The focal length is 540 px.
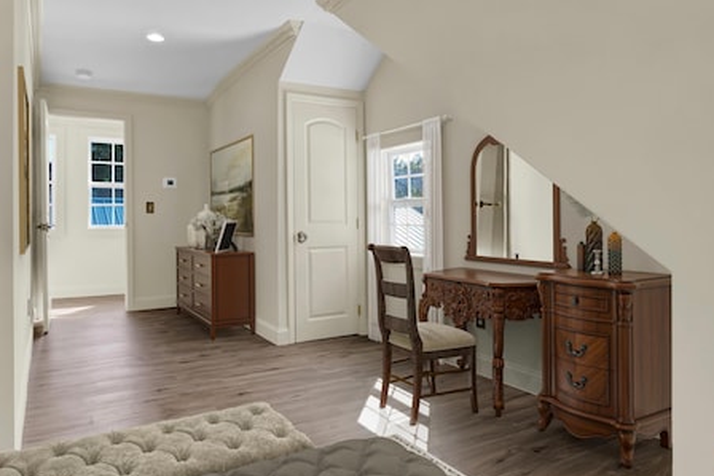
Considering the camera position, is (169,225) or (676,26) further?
(169,225)

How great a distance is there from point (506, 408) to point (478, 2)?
2357 mm

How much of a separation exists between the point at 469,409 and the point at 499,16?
227 cm

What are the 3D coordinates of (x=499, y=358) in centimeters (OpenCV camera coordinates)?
(80, 68, 306)

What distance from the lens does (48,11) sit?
419 centimetres

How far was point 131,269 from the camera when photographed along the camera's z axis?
21.7ft

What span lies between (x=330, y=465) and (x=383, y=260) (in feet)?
6.11

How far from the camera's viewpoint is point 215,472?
5.01ft

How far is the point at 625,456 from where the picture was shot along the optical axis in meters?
2.47

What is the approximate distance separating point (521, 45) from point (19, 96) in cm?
238

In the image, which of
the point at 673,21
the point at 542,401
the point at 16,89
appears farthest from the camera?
the point at 542,401

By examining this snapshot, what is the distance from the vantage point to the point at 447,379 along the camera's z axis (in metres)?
3.84

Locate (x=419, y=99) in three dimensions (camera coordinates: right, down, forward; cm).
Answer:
(51, -112, 439)

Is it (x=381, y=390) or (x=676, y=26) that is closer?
(x=676, y=26)

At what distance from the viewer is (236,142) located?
595cm

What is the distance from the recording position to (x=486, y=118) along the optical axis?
202 cm

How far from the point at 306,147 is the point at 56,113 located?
3.27 meters

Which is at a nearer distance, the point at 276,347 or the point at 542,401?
the point at 542,401

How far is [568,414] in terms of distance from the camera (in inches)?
106

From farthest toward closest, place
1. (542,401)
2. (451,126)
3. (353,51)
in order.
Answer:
1. (353,51)
2. (451,126)
3. (542,401)

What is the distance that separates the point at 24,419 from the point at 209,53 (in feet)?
11.7

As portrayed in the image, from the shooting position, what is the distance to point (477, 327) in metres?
3.92

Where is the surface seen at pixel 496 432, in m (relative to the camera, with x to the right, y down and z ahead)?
(0.74, 1.03, 2.88)
